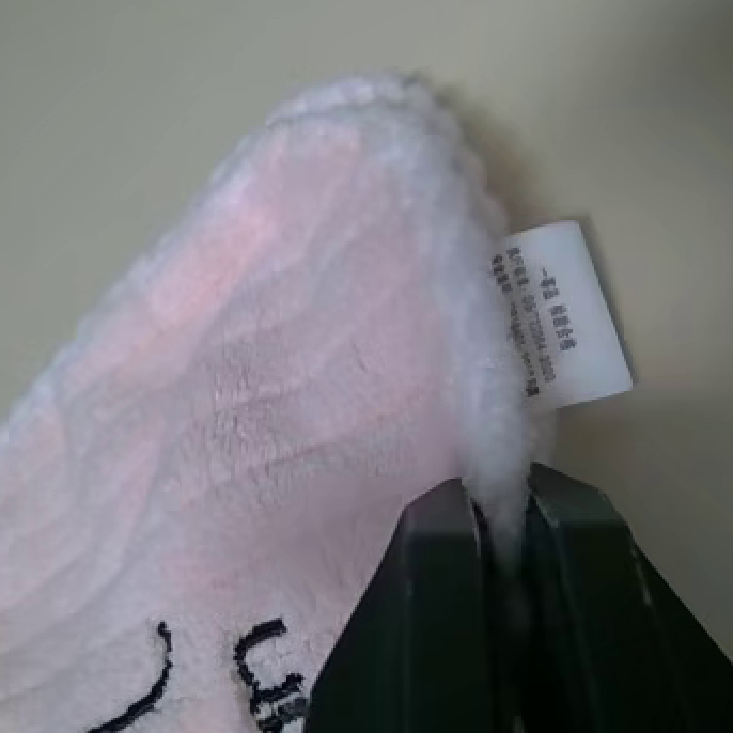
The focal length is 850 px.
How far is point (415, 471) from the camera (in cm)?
10.6
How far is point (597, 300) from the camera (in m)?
0.107
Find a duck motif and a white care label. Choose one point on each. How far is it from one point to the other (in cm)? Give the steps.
Duck motif: at (197, 731), depth: about 12.1 cm
White care label: at (560, 338), depth: about 10.8 cm
Gap across the image: about 7.4 cm
Depth gap = 12.1 - 10.8 = 1.3 cm
Total distance = sqrt(gap across the image^2 + depth gap^2) = sqrt(7.4^2 + 1.3^2) = 7.5 cm
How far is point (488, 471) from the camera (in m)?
0.086
